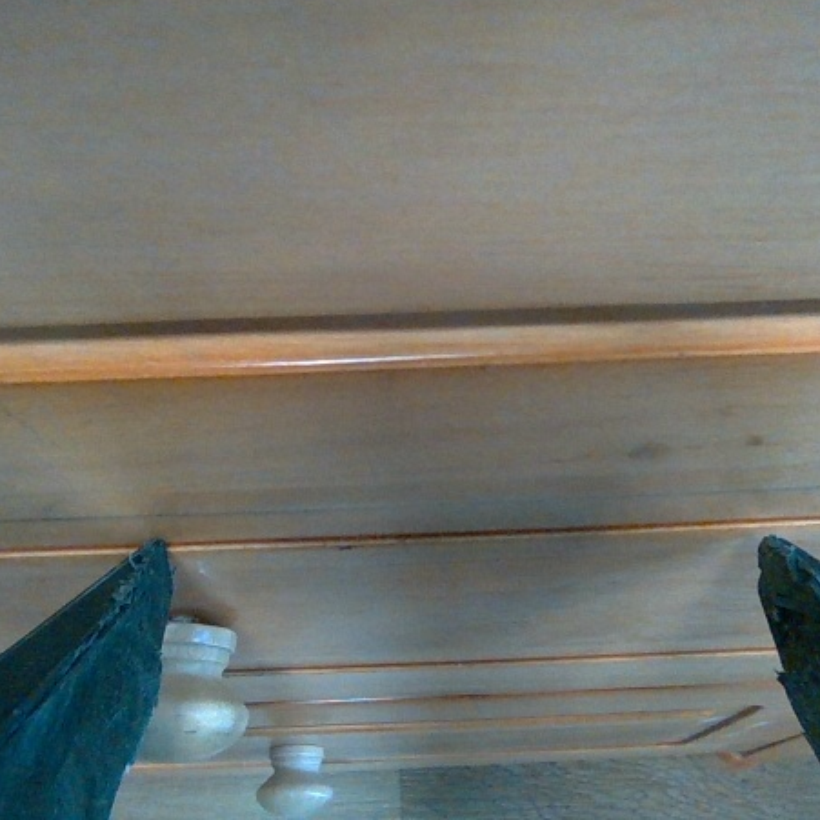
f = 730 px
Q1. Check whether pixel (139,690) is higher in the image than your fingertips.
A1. no

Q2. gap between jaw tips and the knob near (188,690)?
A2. about 4.8 centimetres

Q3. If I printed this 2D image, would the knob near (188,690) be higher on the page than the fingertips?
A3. no

